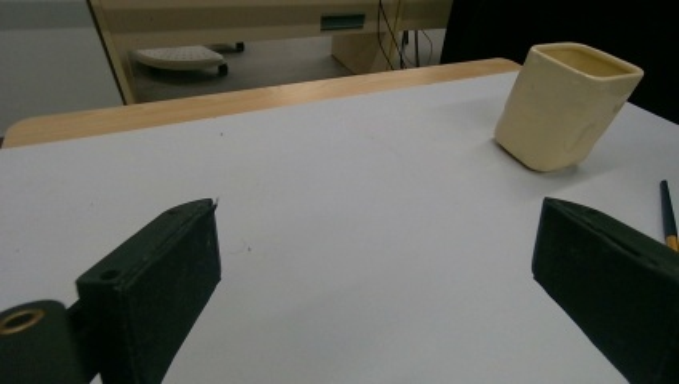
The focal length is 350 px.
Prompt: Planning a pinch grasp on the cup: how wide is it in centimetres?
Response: 9.6 centimetres

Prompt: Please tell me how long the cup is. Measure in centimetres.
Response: 13.6 centimetres

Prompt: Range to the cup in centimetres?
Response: 31.1 centimetres

